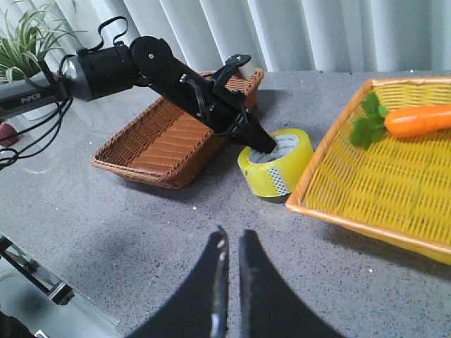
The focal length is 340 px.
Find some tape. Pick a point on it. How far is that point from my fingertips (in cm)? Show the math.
Where the fingertips would meet: pixel (230, 255), depth ≈ 11.7 cm
Tape: pixel (276, 160), depth ≈ 46.4 cm
Forward = object depth - fingertip depth = 46.4 - 11.7 = 34.7 cm
Right of the fingertips ≈ 6.4 cm
Down from the fingertips ≈ -3.3 cm
Distance = √(forward² + right² + down²) = √(34.7² + 6.4² + (-3.3)²) = 35.4 cm
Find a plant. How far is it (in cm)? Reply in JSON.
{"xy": [25, 36], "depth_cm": 121.0}
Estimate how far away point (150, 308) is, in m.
0.444
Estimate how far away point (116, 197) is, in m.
0.664
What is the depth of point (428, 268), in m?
0.360
